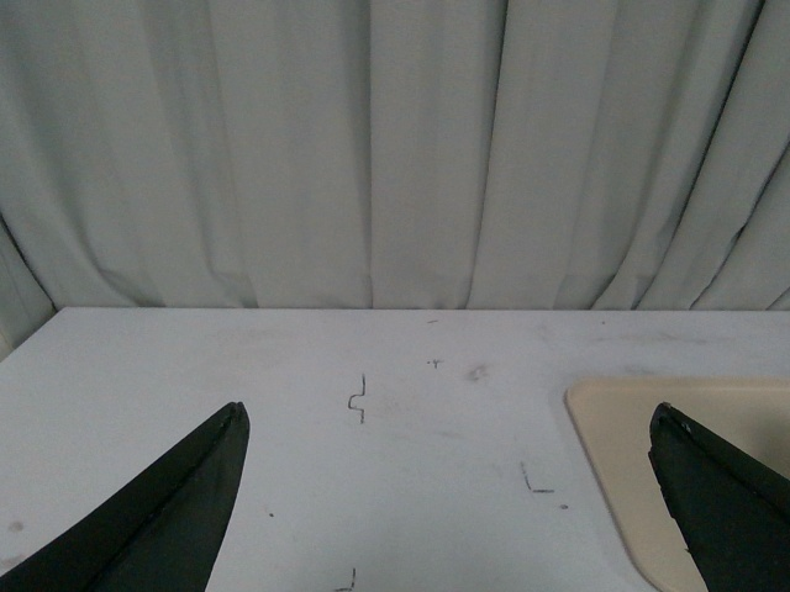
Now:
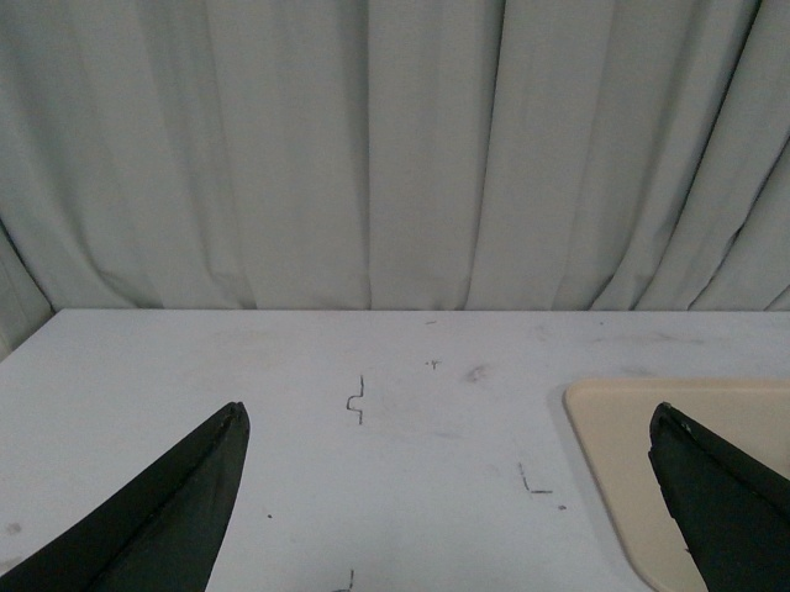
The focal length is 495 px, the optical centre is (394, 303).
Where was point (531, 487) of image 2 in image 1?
[533, 486]
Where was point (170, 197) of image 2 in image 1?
[172, 196]
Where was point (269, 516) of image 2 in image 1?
[271, 514]
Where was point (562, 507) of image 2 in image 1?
[564, 506]
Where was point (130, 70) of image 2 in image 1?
[132, 69]
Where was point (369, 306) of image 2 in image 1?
[371, 305]
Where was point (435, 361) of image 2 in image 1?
[436, 361]
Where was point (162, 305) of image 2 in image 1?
[164, 303]
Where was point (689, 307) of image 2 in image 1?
[691, 307]
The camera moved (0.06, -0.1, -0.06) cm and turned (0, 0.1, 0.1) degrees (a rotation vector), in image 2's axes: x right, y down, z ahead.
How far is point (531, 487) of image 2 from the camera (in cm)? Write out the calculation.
Match in image 1: (533, 486)
Lens distortion: small
Corrected for the turn = (533, 486) rotated by (0, -0.1, -0.1) degrees = (532, 486)
Parallax in x = 532 - 531 = 1 px, too small to triangulate
Depth by eye ≈ 39.6 cm
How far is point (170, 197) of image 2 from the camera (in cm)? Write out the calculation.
Match in image 1: (172, 196)
Lens distortion: small
Corrected for the turn = (172, 196) rotated by (0, -0.1, -0.1) degrees = (171, 196)
Parallax in x = 171 - 170 = 1 px, too small to triangulate
Depth by eye ≈ 51.3 cm
